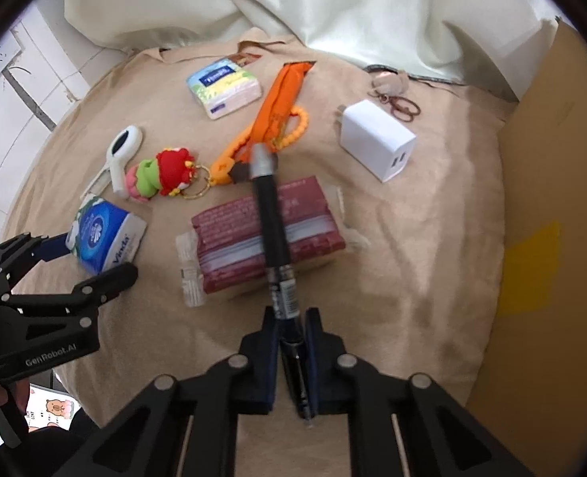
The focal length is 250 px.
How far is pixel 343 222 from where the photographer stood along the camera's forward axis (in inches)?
5.41

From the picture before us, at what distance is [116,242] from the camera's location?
0.13 meters

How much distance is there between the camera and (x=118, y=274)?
0.13m

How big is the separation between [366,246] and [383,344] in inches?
2.27

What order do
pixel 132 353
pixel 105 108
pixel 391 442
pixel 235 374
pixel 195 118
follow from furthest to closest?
pixel 105 108, pixel 195 118, pixel 132 353, pixel 235 374, pixel 391 442

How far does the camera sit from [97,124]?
9.62 inches

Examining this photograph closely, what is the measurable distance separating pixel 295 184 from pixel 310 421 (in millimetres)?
131

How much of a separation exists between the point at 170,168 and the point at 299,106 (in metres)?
0.12

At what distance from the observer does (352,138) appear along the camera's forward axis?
0.15 m

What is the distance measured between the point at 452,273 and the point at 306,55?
0.26m

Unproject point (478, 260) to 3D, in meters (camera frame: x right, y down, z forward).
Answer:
(0.126, 0.013, 0.132)

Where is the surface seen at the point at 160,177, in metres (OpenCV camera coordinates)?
(-0.096, -0.045, 0.154)

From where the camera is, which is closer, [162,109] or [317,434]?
[317,434]

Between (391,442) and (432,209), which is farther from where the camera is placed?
(432,209)

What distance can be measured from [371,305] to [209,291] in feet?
0.29

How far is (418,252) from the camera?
0.14 meters

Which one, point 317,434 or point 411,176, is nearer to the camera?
point 317,434

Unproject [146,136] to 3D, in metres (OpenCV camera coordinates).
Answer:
(-0.152, -0.109, 0.207)

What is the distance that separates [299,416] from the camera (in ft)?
0.36

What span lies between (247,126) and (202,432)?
0.674ft

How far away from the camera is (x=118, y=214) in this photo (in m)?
0.13

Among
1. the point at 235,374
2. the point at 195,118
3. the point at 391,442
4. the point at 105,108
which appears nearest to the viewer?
the point at 391,442

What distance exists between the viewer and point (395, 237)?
0.14 meters
